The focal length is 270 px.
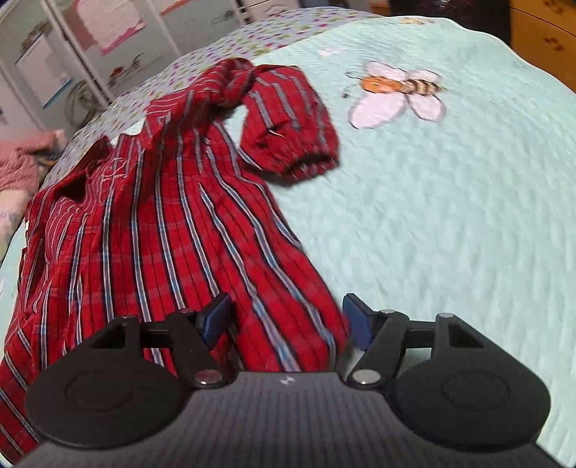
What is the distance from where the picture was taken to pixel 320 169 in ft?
0.690

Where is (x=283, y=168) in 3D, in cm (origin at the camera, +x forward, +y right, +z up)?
(20.9, -0.6, 5.5)

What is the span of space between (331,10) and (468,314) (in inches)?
38.61

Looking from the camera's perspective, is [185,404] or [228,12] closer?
[185,404]

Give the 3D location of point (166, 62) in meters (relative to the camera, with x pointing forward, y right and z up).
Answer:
(1.531, -0.936, 1.311)

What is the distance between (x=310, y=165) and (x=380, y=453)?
202mm

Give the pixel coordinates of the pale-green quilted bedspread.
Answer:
(450,215)

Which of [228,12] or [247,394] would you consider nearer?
[247,394]

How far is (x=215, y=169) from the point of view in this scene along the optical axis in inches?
9.27

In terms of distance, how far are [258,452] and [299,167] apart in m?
0.200

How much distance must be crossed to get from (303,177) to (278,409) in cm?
18.5

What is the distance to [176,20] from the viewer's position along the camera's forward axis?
4.326 ft

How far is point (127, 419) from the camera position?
3.9 cm

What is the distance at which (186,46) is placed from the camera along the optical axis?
1498 millimetres

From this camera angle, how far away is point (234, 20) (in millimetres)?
1453

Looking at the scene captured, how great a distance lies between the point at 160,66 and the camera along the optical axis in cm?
153.6

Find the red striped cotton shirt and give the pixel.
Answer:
[162, 215]

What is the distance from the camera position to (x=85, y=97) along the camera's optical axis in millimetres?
1451

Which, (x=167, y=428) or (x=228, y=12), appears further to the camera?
(x=228, y=12)
